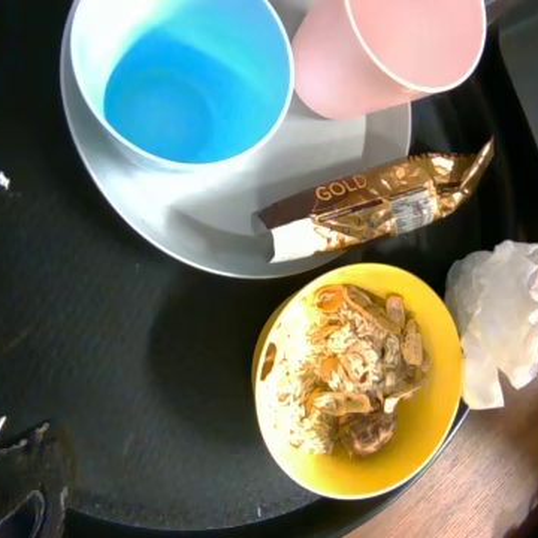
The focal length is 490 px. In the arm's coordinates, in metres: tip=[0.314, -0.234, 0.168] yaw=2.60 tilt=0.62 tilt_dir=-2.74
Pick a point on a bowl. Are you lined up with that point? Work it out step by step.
Bowl: at (338, 477)
Where the gripper would land if lowered straight down: (184, 340)
Offset right in the image ~ 0.076 m
Offset up in the image ~ -0.071 m
Image right, in the arm's axes = (cos(yaw), sin(yaw)) = (cos(2.60), sin(2.60)) = (-0.857, 0.516)
Image up, in the arm's axes = (-sin(yaw), cos(yaw)) = (-0.516, -0.857)
Move = offset right * image right + offset up * image up = 0.076 * (-0.857, 0.516) + (-0.071) * (-0.516, -0.857) = (-0.028, 0.100) m
New position = tip + move = (0.314, -0.234) + (-0.028, 0.100) = (0.286, -0.134) m
Distance to move = sqrt((-0.028)**2 + 0.100**2) = 0.104 m
Lined up (within 0.02 m)? 0.104 >= 0.02, so no
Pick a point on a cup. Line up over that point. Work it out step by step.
Cup: at (365, 65)
Where the gripper would land if lowered straight down: (184, 340)
Offset right in the image ~ 0.059 m
Offset up in the image ~ 0.124 m
Image right, in the arm's axes = (cos(yaw), sin(yaw)) = (cos(2.60), sin(2.60)) = (-0.857, 0.516)
Image up, in the arm's axes = (-sin(yaw), cos(yaw)) = (-0.516, -0.857)
Move = offset right * image right + offset up * image up = 0.059 * (-0.857, 0.516) + 0.124 * (-0.516, -0.857) = (-0.115, -0.076) m
New position = tip + move = (0.314, -0.234) + (-0.115, -0.076) = (0.199, -0.310) m
Distance to move = sqrt((-0.115)**2 + (-0.076)**2) = 0.138 m
Lined up to begin with (within 0.02 m)? 0.138 >= 0.02, so no
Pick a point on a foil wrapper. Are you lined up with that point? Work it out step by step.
Foil wrapper: at (381, 202)
Where the gripper would land if lowered straight down: (184, 340)
Offset right in the image ~ 0.099 m
Offset up in the image ~ 0.077 m
Image right, in the arm's axes = (cos(yaw), sin(yaw)) = (cos(2.60), sin(2.60)) = (-0.857, 0.516)
Image up, in the arm's axes = (-sin(yaw), cos(yaw)) = (-0.516, -0.857)
Move = offset right * image right + offset up * image up = 0.099 * (-0.857, 0.516) + 0.077 * (-0.516, -0.857) = (-0.125, -0.015) m
New position = tip + move = (0.314, -0.234) + (-0.125, -0.015) = (0.189, -0.249) m
Distance to move = sqrt((-0.125)**2 + (-0.015)**2) = 0.126 m
Lined up (within 0.02 m)? 0.126 >= 0.02, so no
